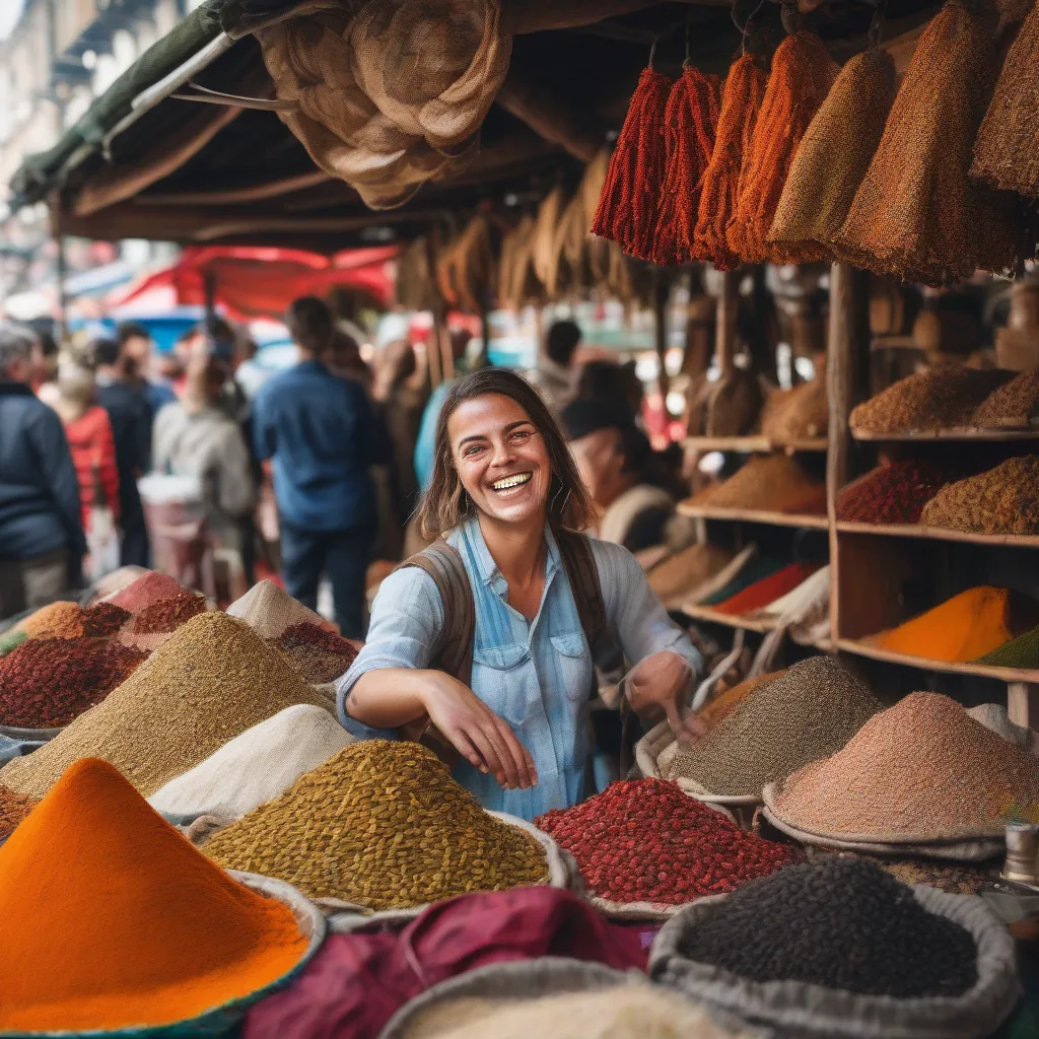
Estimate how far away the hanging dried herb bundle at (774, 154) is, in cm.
187.0
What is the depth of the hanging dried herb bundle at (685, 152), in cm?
202.9
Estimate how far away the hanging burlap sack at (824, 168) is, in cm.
177.2
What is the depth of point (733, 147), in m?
1.95
